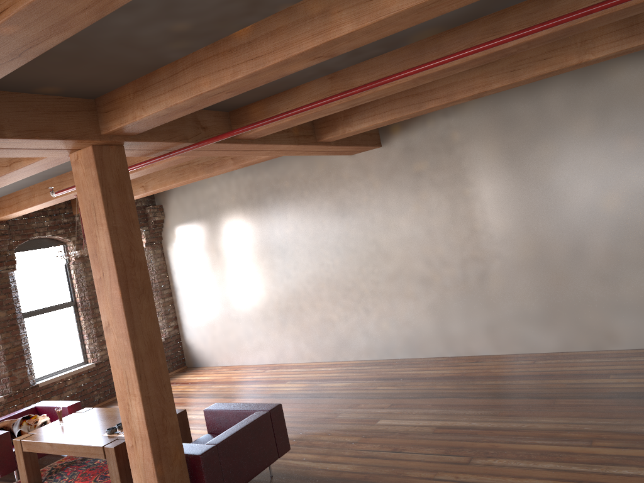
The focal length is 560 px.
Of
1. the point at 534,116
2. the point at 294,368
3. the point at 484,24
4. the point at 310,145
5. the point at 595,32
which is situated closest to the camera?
the point at 484,24

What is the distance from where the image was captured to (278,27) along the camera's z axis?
315cm

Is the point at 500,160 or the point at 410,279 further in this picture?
the point at 410,279

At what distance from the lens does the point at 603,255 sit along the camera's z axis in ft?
21.7

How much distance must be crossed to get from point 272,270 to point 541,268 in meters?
4.27

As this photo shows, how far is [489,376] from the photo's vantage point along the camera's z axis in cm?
661

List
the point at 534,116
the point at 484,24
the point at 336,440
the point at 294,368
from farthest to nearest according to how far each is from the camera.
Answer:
the point at 294,368 > the point at 534,116 > the point at 336,440 > the point at 484,24

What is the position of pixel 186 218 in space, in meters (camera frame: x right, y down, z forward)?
(-2.49, 0.05, 10.23)

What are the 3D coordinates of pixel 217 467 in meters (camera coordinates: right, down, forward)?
(-0.83, 2.01, 4.44)

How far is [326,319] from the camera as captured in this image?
28.9ft

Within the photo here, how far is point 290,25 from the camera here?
3.11 meters

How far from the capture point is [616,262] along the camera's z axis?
21.5 ft

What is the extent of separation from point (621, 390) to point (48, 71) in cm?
563

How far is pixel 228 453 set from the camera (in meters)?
4.56

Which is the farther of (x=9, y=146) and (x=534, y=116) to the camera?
(x=534, y=116)

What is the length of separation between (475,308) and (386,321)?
138 centimetres

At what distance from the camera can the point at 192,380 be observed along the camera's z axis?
948 centimetres

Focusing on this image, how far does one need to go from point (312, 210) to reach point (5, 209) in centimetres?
431

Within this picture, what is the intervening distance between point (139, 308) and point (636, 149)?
18.3ft

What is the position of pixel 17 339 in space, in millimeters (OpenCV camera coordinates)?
(-4430, 1796, 8101)

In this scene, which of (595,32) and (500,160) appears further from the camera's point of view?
(500,160)

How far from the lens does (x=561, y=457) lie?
172 inches

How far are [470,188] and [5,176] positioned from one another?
5368 millimetres
